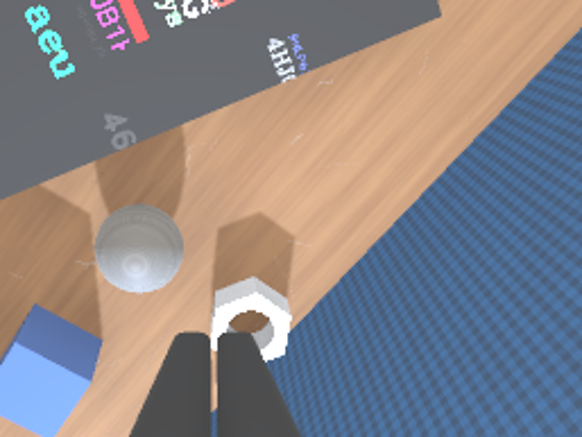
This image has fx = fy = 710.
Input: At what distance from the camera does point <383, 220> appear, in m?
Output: Roughly 0.370 m
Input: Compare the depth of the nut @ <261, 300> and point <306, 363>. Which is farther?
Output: Point <306, 363>
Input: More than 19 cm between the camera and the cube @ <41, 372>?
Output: Yes
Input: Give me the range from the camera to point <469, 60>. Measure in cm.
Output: Roughly 34.7 cm
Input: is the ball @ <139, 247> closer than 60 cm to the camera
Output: Yes
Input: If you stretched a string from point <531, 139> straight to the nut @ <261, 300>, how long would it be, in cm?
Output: Roughly 75.1 cm
